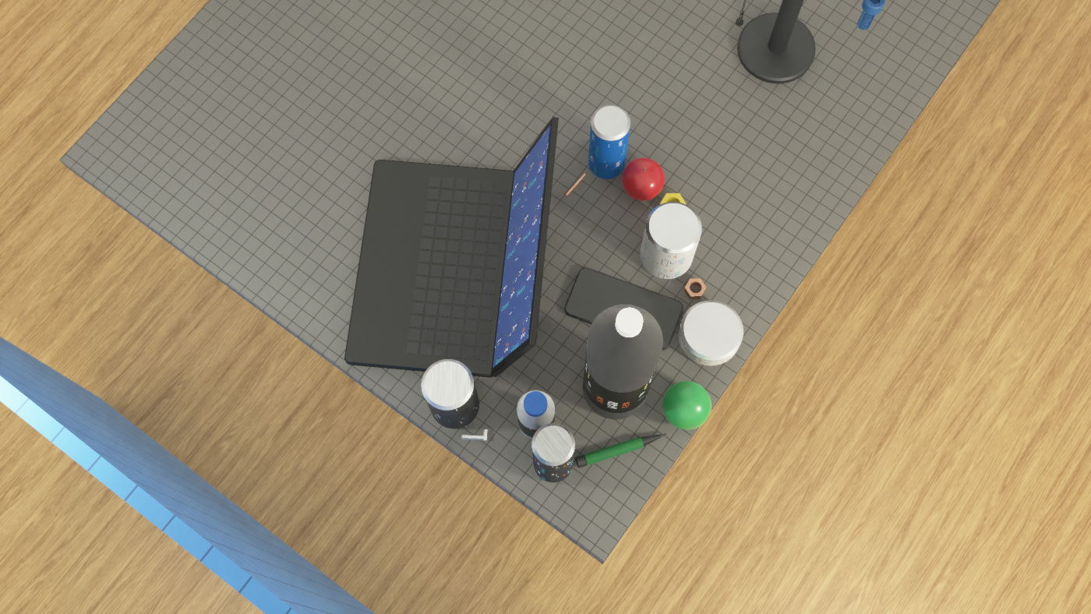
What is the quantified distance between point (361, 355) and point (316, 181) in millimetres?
275

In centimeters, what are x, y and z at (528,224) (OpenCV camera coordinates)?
(-2.2, -10.8, 150.6)

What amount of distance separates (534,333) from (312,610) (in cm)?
41.0

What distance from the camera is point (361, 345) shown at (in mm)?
1577

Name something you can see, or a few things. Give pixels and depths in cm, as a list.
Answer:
- hex key (477,437): 154.3 cm
- laptop (452,263): 161.2 cm

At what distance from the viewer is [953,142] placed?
2396 millimetres

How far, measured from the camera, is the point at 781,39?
65.71 inches

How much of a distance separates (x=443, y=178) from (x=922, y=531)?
1155 mm

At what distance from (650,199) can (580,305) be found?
18.3cm

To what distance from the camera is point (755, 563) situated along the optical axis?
213.9 centimetres

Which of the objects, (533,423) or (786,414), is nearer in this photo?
(533,423)

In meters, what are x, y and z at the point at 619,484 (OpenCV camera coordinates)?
(0.098, 0.234, 1.529)

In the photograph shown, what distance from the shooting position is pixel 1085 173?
7.786 ft

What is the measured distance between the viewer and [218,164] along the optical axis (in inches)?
65.91

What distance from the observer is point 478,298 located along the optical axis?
5.236 feet

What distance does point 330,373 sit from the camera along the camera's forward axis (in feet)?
7.397

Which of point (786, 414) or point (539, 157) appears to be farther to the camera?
point (786, 414)

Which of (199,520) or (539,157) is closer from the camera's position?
(199,520)
